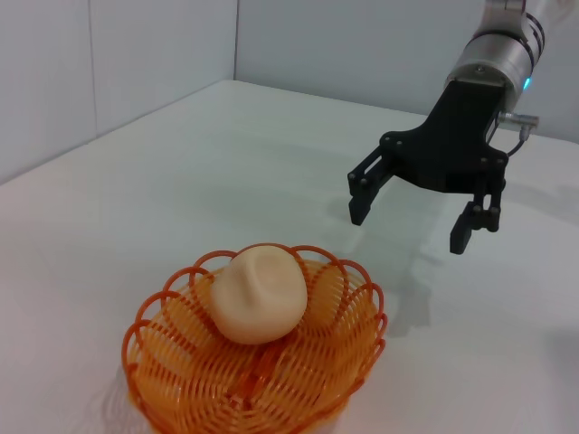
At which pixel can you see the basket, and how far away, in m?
(254,380), 0.337 m

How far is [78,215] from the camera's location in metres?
0.494

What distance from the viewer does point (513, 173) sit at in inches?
27.64

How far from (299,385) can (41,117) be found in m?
0.392

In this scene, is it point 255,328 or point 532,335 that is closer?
point 255,328

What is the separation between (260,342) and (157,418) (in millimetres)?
78

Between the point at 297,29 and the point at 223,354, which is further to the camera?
the point at 297,29

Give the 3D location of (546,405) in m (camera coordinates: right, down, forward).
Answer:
(0.166, 0.118, 0.352)

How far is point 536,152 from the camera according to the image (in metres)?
0.784

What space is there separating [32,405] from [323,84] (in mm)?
728

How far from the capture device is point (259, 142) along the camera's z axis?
2.310 feet

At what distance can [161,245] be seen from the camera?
46.5 cm

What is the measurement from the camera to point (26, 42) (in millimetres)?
516

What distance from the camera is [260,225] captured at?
1.680 ft

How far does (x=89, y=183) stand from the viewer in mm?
550

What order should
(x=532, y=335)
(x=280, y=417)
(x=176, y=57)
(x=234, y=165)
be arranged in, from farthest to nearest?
(x=176, y=57) > (x=234, y=165) > (x=532, y=335) > (x=280, y=417)

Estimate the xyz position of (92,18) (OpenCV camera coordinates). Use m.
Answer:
(-0.202, -0.214, 0.591)

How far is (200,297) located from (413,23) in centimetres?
63.2
